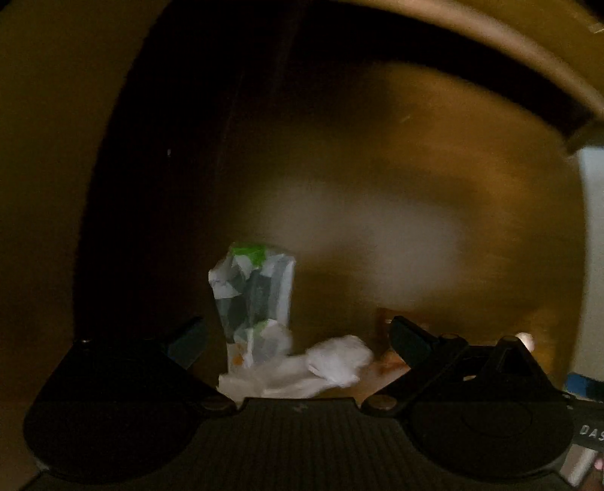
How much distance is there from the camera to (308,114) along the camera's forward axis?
220mm

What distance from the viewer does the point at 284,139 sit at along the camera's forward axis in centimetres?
22.3

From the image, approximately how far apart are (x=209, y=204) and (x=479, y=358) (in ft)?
0.70

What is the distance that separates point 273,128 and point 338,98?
0.06 metres

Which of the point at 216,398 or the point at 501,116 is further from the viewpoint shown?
the point at 501,116

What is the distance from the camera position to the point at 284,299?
0.23m

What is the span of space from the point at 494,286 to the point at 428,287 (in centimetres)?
8.0

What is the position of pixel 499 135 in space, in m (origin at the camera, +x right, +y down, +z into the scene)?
(0.207, -0.122, 0.221)

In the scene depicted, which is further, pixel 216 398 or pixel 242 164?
pixel 242 164

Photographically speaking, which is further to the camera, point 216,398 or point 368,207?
point 368,207

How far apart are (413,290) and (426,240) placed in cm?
4.6

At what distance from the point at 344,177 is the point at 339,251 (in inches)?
2.46

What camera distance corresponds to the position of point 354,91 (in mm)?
213

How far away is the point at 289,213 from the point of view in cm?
23.2

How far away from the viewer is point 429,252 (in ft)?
0.76

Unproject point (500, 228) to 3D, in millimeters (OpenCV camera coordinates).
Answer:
(201, -24, 231)

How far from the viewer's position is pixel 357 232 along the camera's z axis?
0.764 ft

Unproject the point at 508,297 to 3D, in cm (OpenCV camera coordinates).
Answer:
(21.6, 4.7, 23.2)

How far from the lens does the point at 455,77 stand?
20.1 cm

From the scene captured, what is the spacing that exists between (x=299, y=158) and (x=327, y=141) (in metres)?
0.03

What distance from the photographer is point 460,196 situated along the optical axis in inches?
9.07
